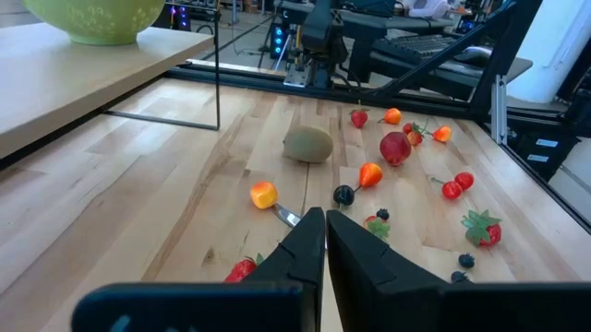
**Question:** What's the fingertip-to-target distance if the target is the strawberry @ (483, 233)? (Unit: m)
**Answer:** 0.295

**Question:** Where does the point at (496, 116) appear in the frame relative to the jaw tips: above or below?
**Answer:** above

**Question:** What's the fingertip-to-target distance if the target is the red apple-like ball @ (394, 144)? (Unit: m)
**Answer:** 0.372

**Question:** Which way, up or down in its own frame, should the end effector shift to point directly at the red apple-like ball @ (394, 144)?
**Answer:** down

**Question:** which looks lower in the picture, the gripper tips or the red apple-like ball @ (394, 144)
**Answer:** the gripper tips

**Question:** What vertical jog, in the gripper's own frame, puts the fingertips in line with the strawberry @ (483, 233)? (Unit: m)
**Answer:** 0.123 down

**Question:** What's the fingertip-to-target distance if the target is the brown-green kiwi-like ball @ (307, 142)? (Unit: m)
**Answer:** 0.318

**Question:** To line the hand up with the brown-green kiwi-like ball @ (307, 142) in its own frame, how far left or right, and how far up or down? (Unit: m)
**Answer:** 0.001 to the right, then 0.054 down

